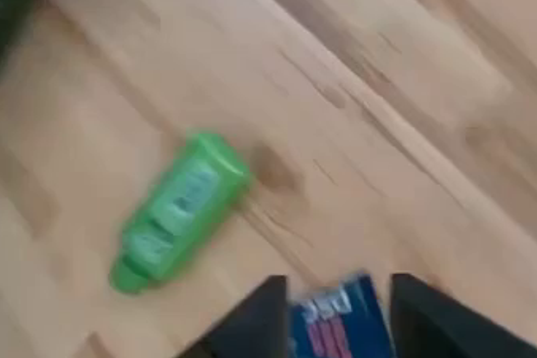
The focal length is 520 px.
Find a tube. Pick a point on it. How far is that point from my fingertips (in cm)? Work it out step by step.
Where the fingertips would meet: pixel (348, 292), depth ≈ 10.9 cm
Tube: pixel (180, 212), depth ≈ 26.6 cm
Ahead = object depth - fingertip depth = 26.6 - 10.9 = 15.7 cm
Right of the fingertips ≈ -7.1 cm
Down from the fingertips ≈ -1.4 cm
Distance = √(ahead² + right² + down²) = √(15.7² + (-7.1)² + (-1.4)²) = 17.3 cm
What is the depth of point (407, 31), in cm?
24.6
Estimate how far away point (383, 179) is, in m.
0.254
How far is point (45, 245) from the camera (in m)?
0.332
